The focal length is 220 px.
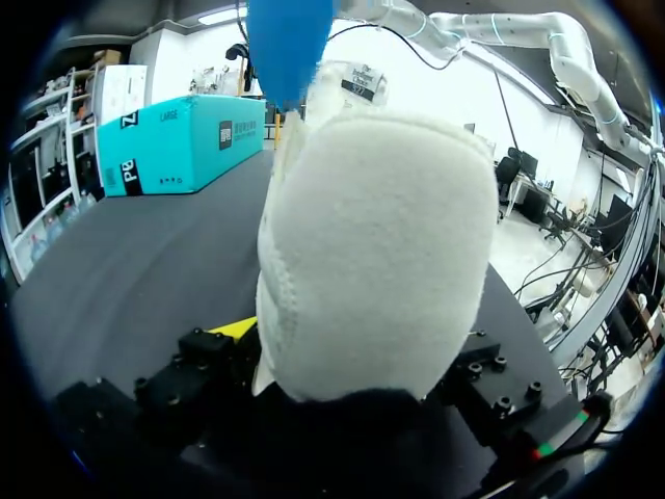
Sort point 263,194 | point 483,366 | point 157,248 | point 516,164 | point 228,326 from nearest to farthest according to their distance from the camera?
point 483,366, point 228,326, point 157,248, point 263,194, point 516,164

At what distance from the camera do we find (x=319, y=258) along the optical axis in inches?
1.85

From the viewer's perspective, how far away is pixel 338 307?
0.05m

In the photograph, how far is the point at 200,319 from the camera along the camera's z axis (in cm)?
11.9

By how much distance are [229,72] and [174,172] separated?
3031 mm

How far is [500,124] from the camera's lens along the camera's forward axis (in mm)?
2398

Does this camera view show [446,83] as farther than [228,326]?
Yes

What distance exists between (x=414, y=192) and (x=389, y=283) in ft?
0.06

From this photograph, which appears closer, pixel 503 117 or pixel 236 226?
pixel 236 226

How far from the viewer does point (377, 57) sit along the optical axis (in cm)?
210.4

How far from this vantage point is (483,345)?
6.2cm

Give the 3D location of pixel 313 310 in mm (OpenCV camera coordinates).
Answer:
(-6, 15, 48)

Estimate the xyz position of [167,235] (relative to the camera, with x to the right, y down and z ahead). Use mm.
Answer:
(-187, -10, 188)

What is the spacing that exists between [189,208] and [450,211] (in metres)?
0.30

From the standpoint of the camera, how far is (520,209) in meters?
3.19

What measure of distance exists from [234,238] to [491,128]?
389.7 cm

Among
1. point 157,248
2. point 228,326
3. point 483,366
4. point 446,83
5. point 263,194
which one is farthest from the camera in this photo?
point 446,83

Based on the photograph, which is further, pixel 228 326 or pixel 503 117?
pixel 503 117

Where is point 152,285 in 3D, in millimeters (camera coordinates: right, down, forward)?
(-153, 34, 130)

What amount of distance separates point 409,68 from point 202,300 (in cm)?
337.0

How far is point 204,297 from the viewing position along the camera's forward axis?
0.442ft

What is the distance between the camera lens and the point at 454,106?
2.40m

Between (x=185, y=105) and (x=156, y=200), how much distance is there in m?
0.16
